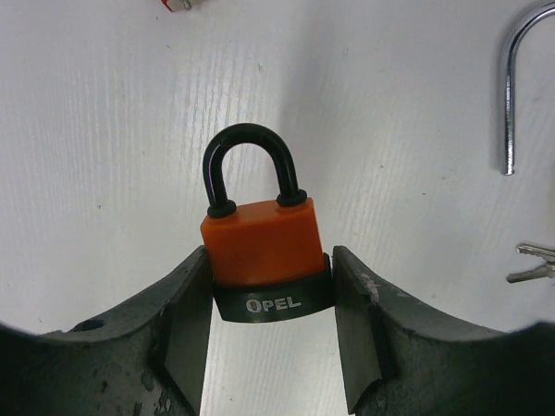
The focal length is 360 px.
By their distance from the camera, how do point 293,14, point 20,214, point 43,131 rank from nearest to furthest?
1. point 293,14
2. point 43,131
3. point 20,214

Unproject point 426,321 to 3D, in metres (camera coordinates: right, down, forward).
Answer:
(0.029, 0.022, 0.069)

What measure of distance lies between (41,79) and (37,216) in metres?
0.084

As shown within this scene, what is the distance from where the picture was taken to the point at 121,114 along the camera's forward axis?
198 mm

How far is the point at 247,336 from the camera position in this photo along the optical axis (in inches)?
9.71

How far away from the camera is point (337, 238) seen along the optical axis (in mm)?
215

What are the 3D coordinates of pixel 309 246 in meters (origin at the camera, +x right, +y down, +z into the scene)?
(0.011, 0.013, 0.123)

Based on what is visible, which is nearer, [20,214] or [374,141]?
[374,141]

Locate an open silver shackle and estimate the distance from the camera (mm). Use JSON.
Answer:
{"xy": [510, 95], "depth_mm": 176}

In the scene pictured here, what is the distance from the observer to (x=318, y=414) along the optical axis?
0.079 metres

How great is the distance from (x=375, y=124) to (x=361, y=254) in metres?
0.077

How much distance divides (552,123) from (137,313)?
211 millimetres

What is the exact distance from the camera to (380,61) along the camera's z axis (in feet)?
0.584

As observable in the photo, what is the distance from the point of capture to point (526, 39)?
16.9 centimetres

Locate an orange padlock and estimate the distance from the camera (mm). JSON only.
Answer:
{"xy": [260, 238], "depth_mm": 122}

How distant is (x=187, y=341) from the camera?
0.199 ft

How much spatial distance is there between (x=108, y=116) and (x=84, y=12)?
0.052 meters

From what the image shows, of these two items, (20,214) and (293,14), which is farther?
(20,214)

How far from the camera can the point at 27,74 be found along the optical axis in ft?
0.637
